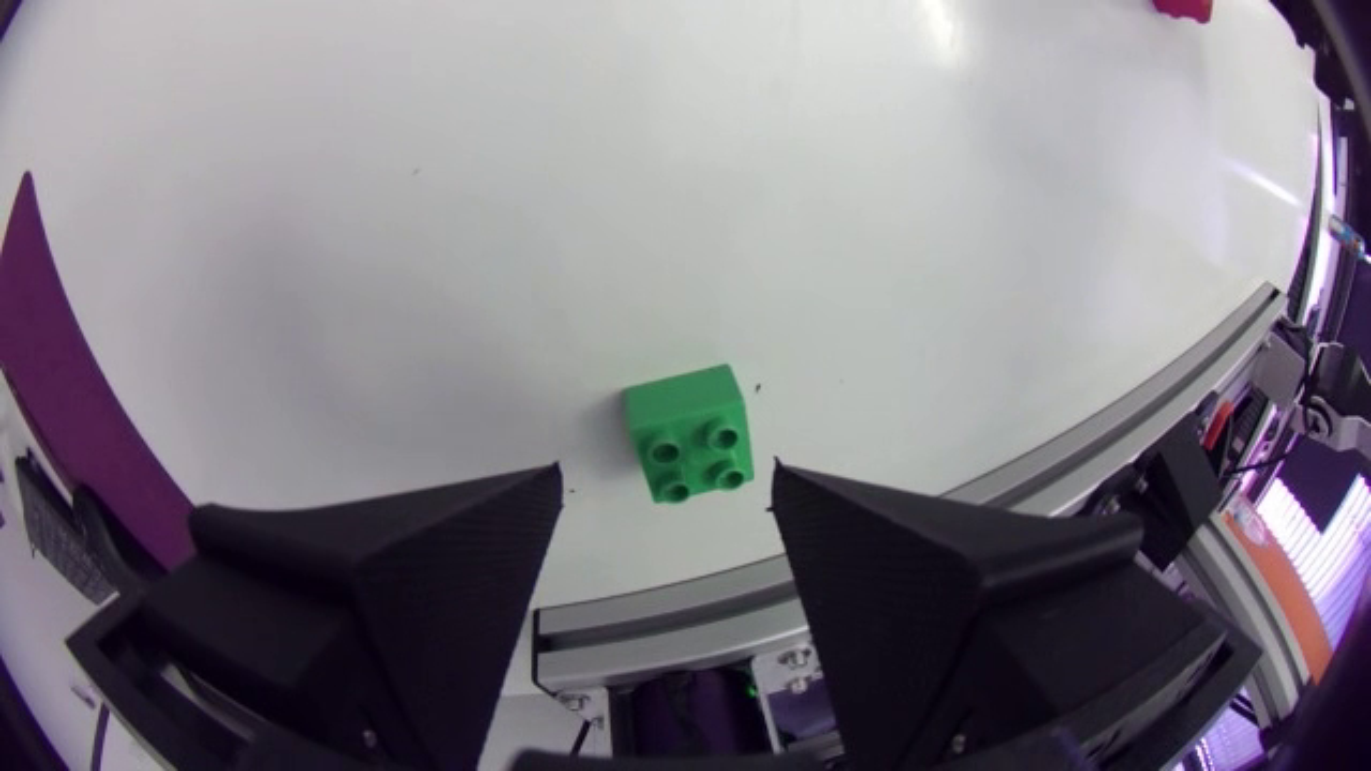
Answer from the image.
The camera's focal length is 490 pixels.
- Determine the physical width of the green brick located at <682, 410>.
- about 1.2 inches
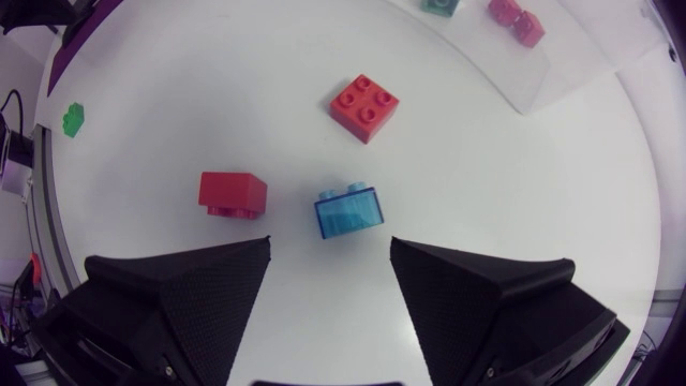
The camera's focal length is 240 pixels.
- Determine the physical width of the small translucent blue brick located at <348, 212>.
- about 0.8 inches
